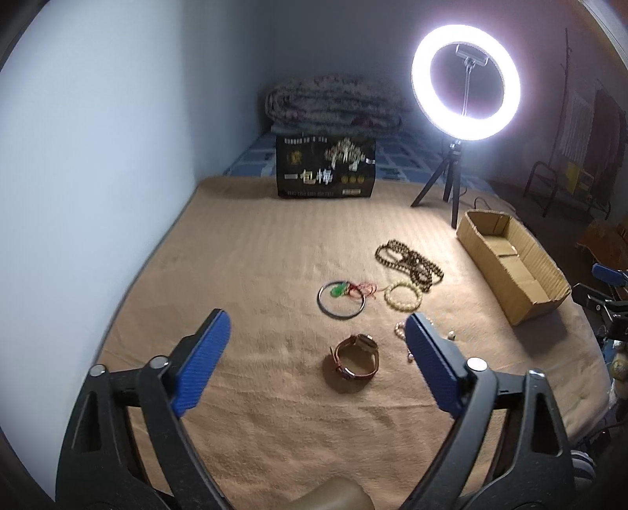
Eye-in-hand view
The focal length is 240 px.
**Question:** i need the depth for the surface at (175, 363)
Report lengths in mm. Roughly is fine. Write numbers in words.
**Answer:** sixty-six millimetres

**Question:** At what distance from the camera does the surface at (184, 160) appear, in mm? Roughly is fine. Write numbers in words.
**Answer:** five hundred fourteen millimetres

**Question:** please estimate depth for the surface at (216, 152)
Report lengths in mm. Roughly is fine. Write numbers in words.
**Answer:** six hundred eighty-nine millimetres

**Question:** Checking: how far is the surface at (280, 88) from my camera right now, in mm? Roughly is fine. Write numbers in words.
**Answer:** nine hundred eighty-two millimetres

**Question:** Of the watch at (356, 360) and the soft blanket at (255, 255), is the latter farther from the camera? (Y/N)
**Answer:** Y

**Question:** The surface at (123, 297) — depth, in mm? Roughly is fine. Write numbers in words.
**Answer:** three hundred twenty-six millimetres

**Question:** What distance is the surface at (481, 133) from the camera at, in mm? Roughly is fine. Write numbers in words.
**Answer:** three hundred ninety-eight millimetres

